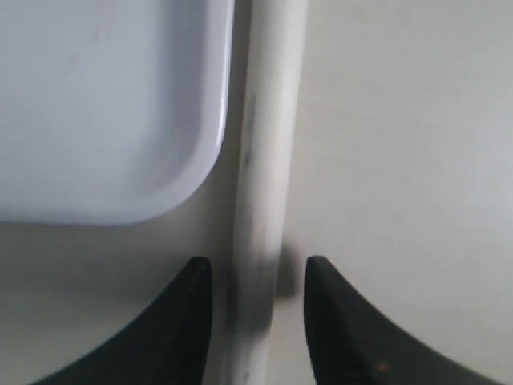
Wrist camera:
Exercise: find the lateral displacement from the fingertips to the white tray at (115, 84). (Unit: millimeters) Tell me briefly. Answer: Probably 40mm left.
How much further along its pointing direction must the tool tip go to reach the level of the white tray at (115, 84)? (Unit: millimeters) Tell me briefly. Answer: Looks like 10mm.
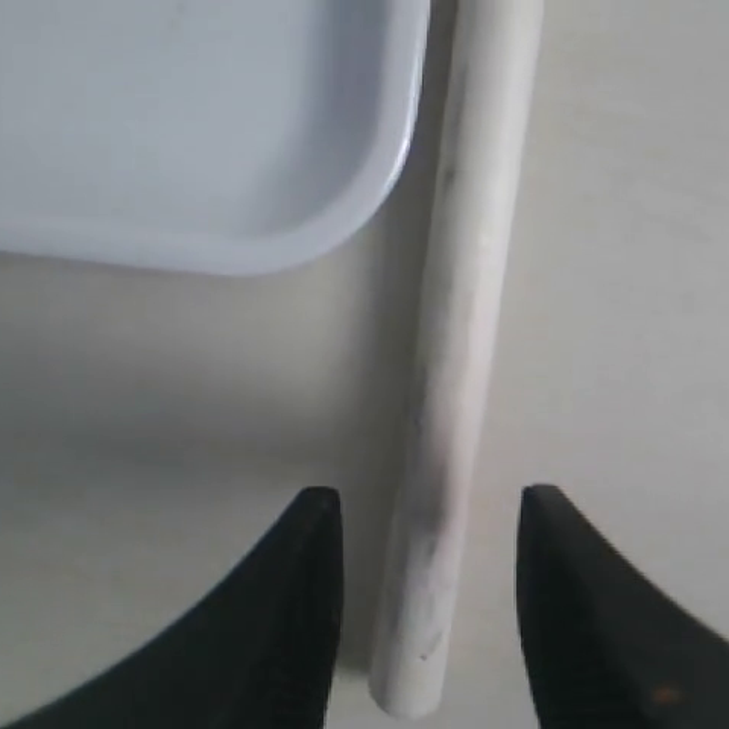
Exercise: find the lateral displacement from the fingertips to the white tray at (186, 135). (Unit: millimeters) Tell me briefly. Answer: Probably 43mm left.
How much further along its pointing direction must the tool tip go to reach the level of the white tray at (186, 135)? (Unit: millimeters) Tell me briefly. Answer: Looks like 35mm.
